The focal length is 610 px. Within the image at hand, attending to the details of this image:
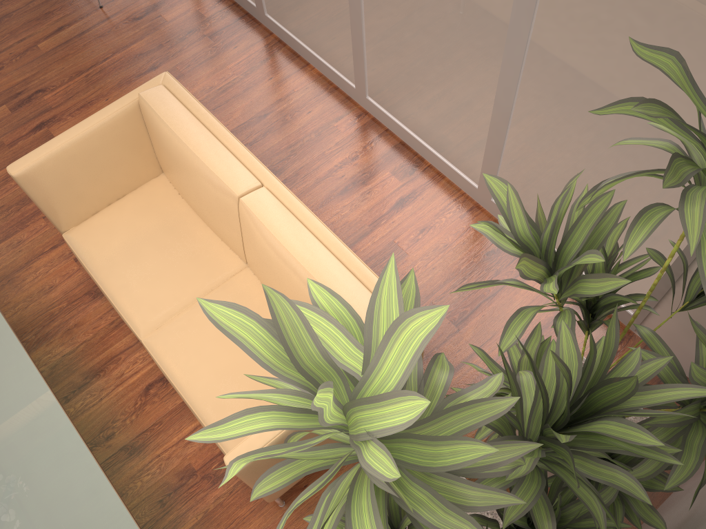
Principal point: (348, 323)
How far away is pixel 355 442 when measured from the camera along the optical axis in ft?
3.31

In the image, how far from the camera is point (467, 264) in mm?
3214

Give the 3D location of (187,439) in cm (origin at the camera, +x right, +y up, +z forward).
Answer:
(-28, -20, 105)

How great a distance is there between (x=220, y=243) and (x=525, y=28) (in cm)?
159

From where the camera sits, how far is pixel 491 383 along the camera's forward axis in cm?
125

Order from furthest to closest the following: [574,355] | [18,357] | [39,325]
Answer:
[39,325], [18,357], [574,355]

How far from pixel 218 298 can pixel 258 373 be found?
1.42 ft

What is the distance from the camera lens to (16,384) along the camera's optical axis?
2.47 m

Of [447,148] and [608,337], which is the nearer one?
[608,337]

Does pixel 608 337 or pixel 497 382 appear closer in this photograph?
pixel 497 382

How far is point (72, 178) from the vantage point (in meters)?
2.83

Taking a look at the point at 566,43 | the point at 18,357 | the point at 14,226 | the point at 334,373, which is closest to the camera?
the point at 334,373

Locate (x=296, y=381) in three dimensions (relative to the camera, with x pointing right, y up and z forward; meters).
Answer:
(-0.09, -0.10, 1.03)

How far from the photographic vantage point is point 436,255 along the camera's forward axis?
3251mm

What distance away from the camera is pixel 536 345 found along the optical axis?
2.15m

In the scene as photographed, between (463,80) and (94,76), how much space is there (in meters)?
2.59

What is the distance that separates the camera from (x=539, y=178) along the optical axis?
281 centimetres

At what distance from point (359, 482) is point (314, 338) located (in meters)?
0.33

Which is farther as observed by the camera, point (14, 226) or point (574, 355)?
point (14, 226)

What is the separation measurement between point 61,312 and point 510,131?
2.47m

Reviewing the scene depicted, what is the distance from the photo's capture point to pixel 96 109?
3901 millimetres

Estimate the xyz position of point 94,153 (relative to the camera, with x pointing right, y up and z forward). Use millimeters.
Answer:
(-1177, 791, 2824)

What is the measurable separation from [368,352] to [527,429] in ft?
2.86
